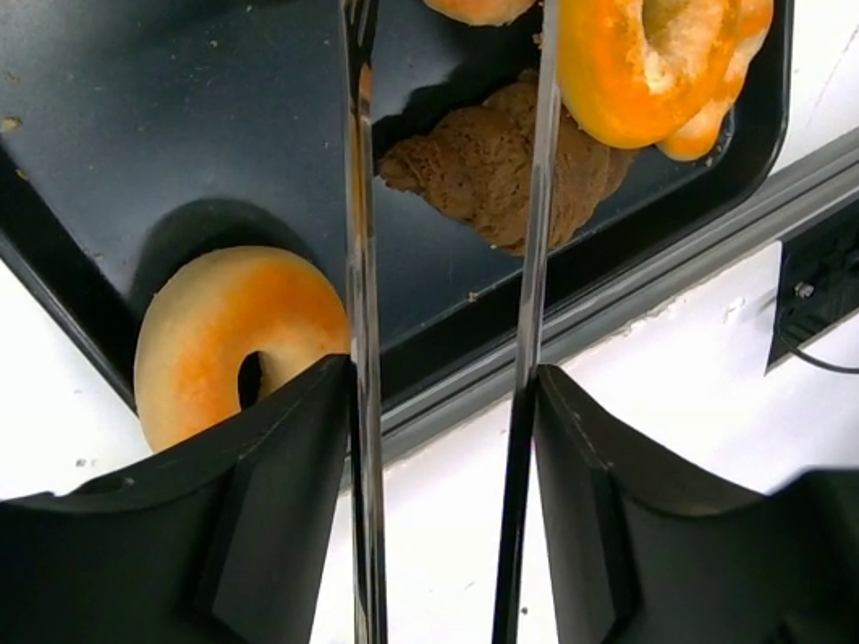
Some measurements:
the tray at (146, 49) left-right relation to gripper: Left
fingertip plane to the tray at (146, 49): 11.2 cm
